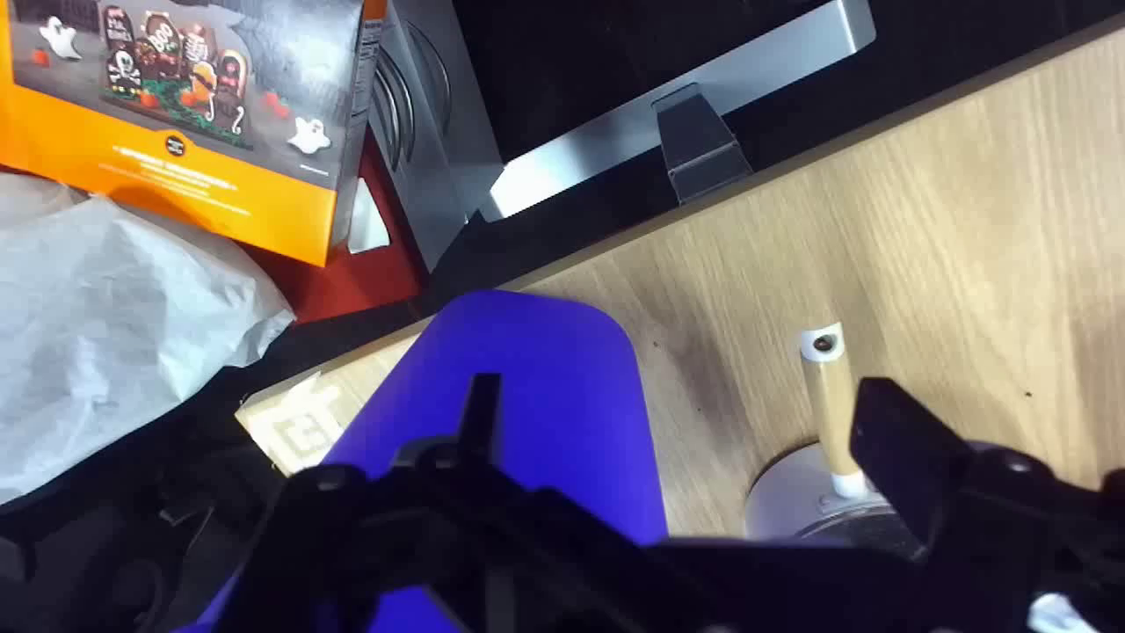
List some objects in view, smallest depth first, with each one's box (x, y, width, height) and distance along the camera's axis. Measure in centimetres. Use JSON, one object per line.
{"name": "orange and black box", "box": [0, 0, 386, 266], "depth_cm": 58.1}
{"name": "white plastic bag", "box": [0, 174, 294, 329], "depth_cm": 58.8}
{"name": "red box", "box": [244, 129, 184, 194], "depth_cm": 69.1}
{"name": "metal bracket", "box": [652, 84, 100, 119], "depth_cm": 70.2}
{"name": "metal bracket", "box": [481, 0, 395, 222], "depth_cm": 101.2}

